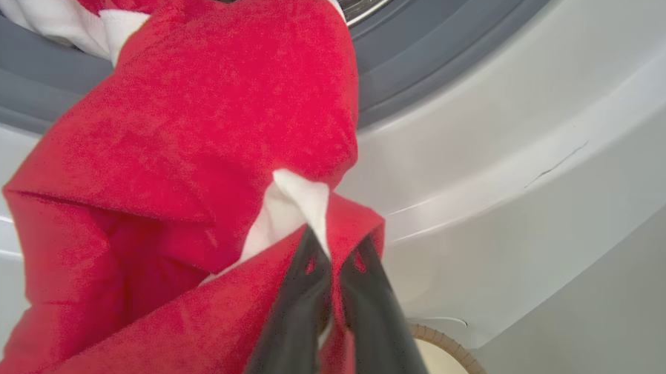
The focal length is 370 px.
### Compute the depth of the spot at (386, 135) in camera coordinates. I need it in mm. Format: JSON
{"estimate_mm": 169}

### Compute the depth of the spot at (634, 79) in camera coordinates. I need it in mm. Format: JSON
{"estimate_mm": 148}

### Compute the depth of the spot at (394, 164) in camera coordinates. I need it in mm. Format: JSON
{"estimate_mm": 183}

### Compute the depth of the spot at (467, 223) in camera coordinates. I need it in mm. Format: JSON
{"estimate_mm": 203}

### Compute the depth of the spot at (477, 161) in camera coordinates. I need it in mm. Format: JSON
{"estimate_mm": 183}

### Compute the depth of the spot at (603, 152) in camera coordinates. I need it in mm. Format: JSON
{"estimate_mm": 167}

